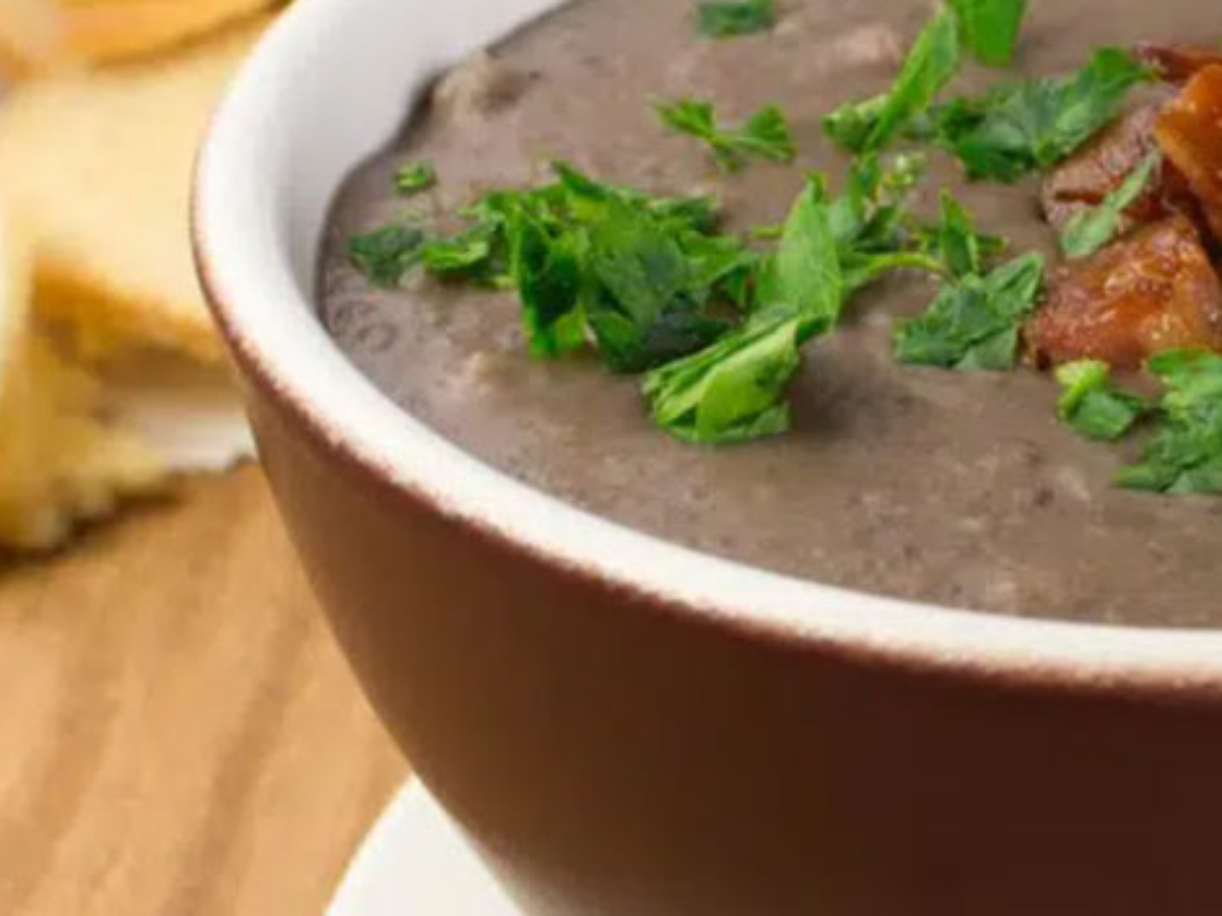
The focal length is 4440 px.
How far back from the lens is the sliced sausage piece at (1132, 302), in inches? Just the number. 11
